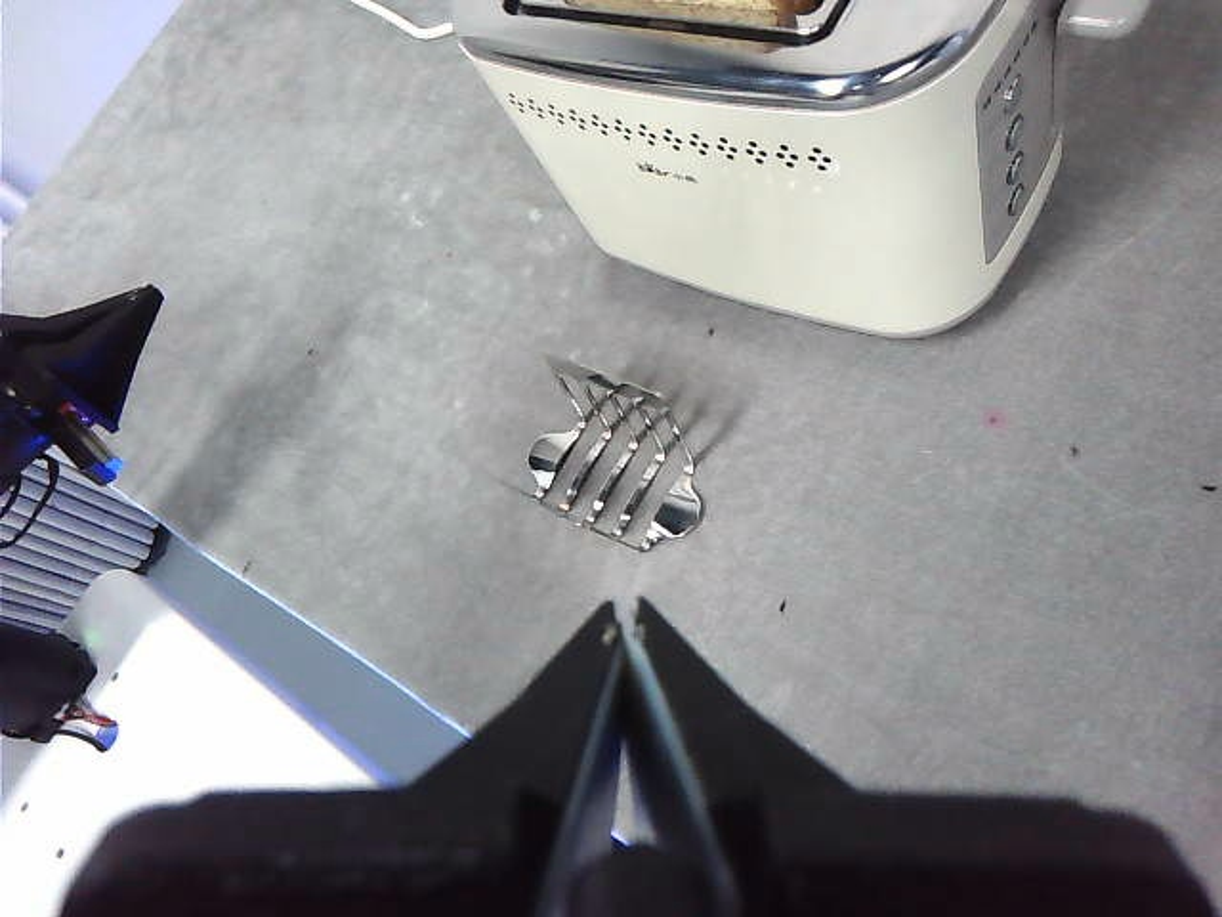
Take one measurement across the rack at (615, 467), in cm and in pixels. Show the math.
Physical size ≈ 8.2 cm
Edge pixels: (597, 531), (644, 388)
Apparent size = √((644 - 597)² + (531 - 388)²) = 151 px
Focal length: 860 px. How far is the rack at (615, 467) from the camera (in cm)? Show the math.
Distance = focal length · physical size / apparent size = 860 · 8.2 / 151 = 46.7 cm
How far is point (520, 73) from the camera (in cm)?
37.6
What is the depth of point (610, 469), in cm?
48.0
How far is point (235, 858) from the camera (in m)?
0.052
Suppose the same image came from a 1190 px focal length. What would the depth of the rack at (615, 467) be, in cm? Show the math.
Distance = focal length · physical size / apparent size = 1190 · 8.2 / 151 = 64.6 cm
